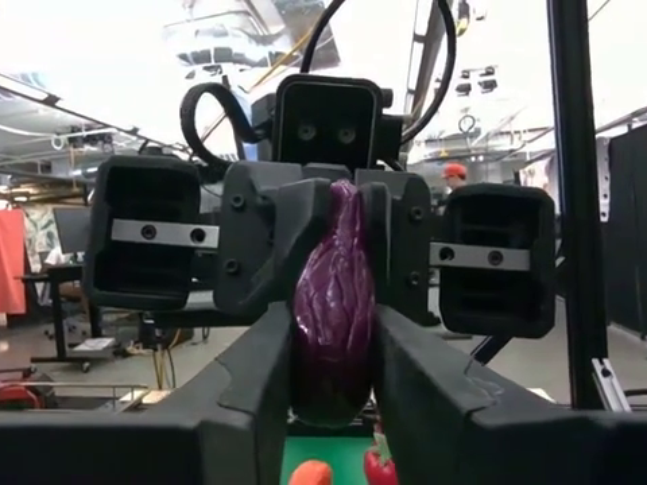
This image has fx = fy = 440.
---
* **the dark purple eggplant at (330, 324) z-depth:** 0.09 m
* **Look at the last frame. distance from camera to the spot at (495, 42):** 4.20 m
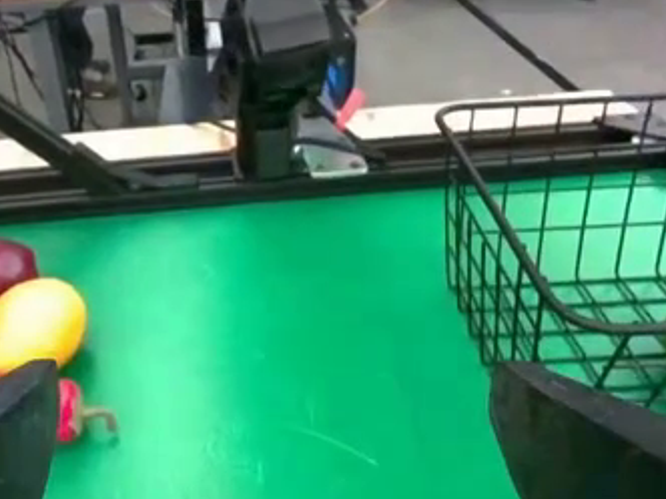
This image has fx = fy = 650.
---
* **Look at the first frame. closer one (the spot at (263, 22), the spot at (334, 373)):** The spot at (334, 373)
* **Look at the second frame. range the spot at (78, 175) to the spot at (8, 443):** 0.50 m
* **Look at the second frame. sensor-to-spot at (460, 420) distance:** 0.38 m
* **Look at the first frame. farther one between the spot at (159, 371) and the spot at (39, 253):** The spot at (39, 253)
